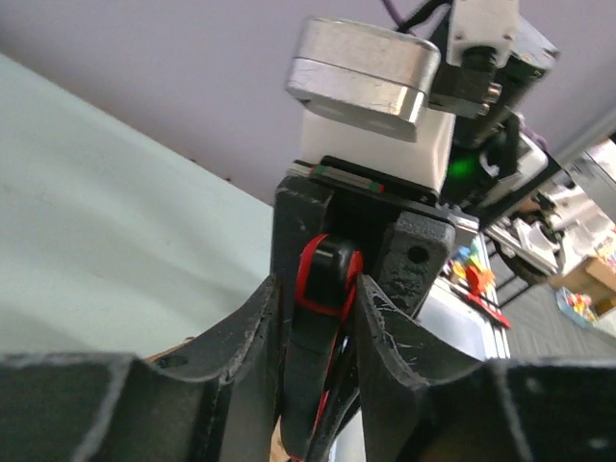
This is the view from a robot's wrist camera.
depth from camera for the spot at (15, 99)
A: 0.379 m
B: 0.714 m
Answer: B
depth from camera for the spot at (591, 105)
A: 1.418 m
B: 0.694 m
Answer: B
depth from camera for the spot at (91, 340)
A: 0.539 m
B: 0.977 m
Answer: A
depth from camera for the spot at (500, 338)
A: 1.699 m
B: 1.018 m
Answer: B
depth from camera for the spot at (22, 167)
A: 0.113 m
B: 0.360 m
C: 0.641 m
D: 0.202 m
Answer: C
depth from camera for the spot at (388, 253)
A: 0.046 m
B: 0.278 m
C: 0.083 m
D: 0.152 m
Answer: D
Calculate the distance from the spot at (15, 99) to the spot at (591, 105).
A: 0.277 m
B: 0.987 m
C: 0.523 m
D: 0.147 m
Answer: B
